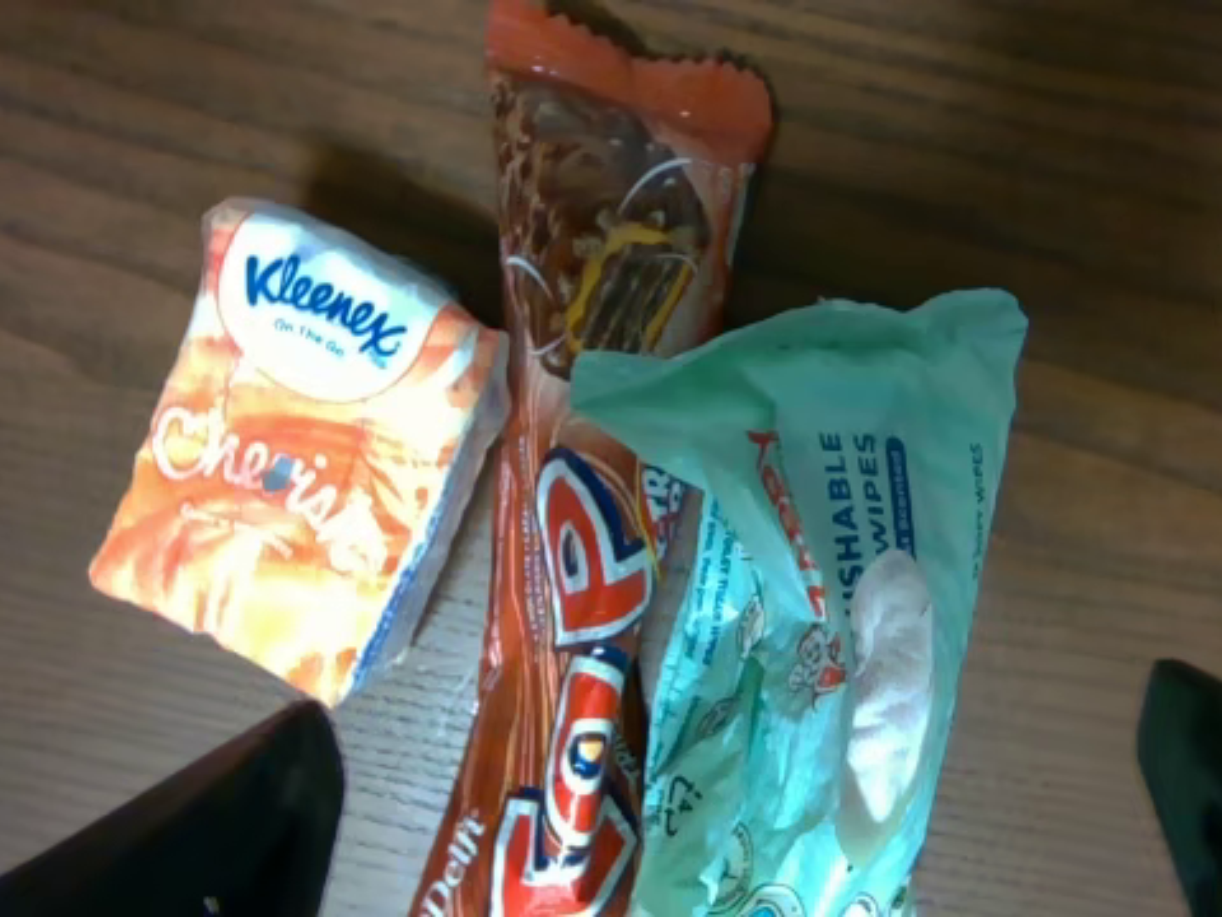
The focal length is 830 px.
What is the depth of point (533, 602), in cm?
15.0
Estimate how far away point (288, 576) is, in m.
0.138
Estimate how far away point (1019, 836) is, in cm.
16.8
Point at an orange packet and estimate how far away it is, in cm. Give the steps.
Location: (329, 411)
Edge pixels: (218, 641), (381, 253)
Apparent span = √((381 − 218)² + (641 − 253)²) = 421 px
Real span ≈ 7.2 cm
Distance = focal length × real span / apparent span = 830 × 7.2 / 421 = 14.2 cm
